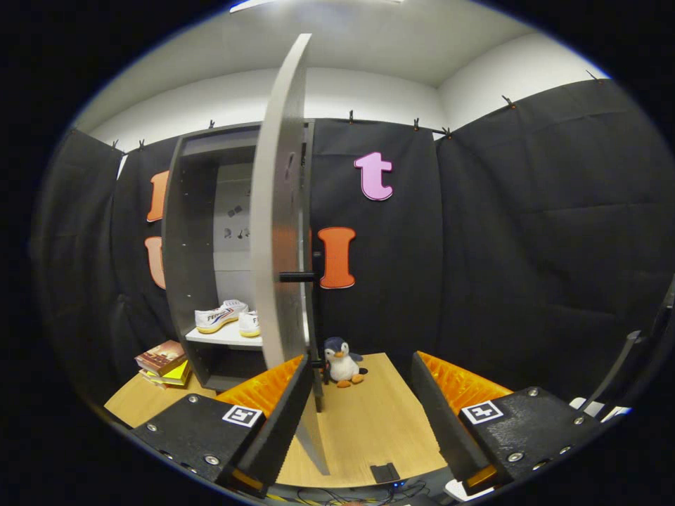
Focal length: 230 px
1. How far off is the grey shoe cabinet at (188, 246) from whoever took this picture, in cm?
56.4 centimeters
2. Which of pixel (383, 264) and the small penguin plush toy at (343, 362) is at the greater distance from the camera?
Pixel (383, 264)
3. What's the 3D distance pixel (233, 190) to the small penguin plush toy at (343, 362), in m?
0.790 meters
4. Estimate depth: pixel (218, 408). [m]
0.064 meters
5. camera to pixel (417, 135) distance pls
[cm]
92.6 centimeters
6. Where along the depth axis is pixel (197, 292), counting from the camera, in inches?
23.6 inches
